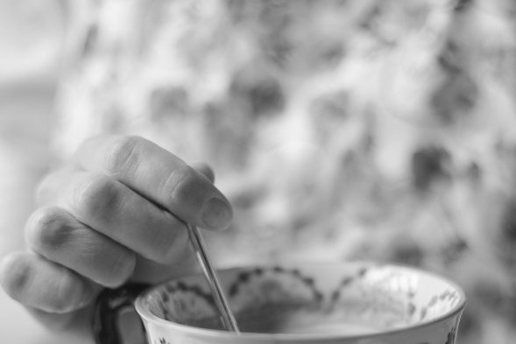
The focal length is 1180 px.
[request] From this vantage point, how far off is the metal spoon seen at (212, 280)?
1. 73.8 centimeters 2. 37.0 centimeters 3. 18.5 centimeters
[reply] 2
